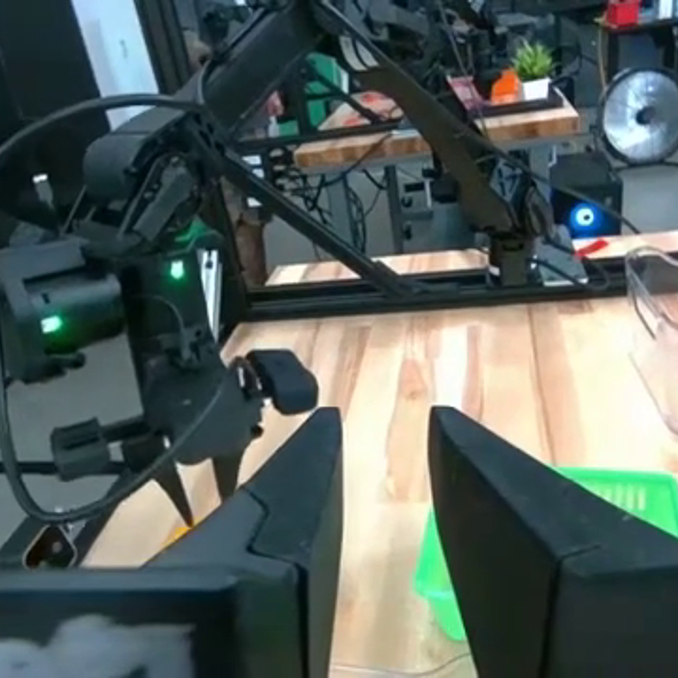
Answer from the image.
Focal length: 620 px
Still short of the green tray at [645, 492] after the jaws advance 20 inches straight ahead?

nope

Operator check: the green tray left or right of TCP? Reply in plain English.

To bring the tool in line with the green tray, nudge it right.

Teleop check: in the wrist view, should I jog up or down to line up with the green tray, and how far? Reply in plain English.

In the wrist camera image, the vertical offset of the green tray from the gripper's pointing line is 7.0 inches down.

